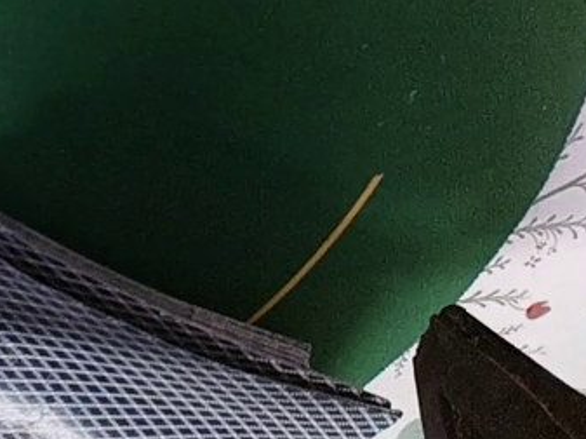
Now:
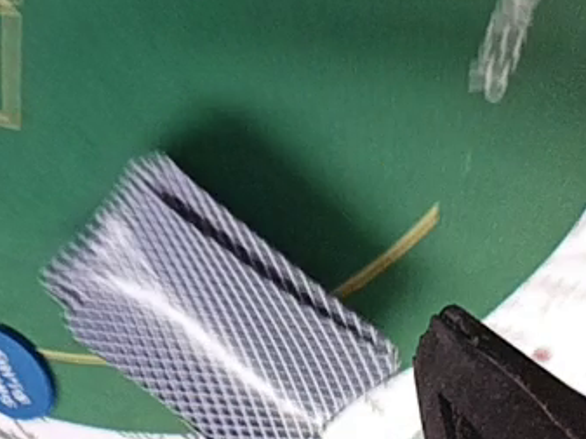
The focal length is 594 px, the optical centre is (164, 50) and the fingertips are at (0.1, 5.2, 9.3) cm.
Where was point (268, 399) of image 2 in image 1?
out of view
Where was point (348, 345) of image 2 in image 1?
[306, 405]
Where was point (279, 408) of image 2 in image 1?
out of view
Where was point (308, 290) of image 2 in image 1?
[229, 338]
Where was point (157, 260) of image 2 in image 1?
[2, 349]
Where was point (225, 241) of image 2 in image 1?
[95, 301]
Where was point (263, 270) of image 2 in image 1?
[158, 329]
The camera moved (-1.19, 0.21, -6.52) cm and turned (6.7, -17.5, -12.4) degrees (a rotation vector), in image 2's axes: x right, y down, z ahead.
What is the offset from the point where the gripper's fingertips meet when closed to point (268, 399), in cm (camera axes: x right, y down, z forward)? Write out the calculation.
In image 1: out of view, so can't triangulate
Depth by eye ≈ 15.3 cm
Right of the camera ≈ 3.1 cm
Down from the camera ≈ 10.3 cm
Offset = (right, down, depth) - fingertips = (3.1, 10.3, 15.3) - (0.1, 5.2, 9.3) = (3.0, 5.1, 6.0) cm
Between the fingers? no
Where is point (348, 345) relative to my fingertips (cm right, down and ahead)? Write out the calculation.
In image 1: (306, 405)
Lens distortion: noticeable, but triangulation still works here
With the camera's turn undone = (306, 405) rotated by (-6.7, 17.5, 12.4) degrees = (431, 607)
Parallax in y = 607 - 345 = 262 px
Pixels from centre = 607 - 50 = 557 px
Depth = (focal length * move down - pixels from centre * move ahead) / parallax = (594 * 0.21 - 557 * (-6.52)) / 262 = (124.74 - (-3631.64)) / 262 = 3756.38 / 262 = 14.3 cm
Right of the camera ≈ 5.1 cm
Down from the camera ≈ 8.0 cm
Offset = (right, down, depth) - fingertips = (5.1, 8.0, 14.3) - (0.1, 5.2, 9.3) = (5.0, 2.8, 5.0) cm
Between the fingers? no
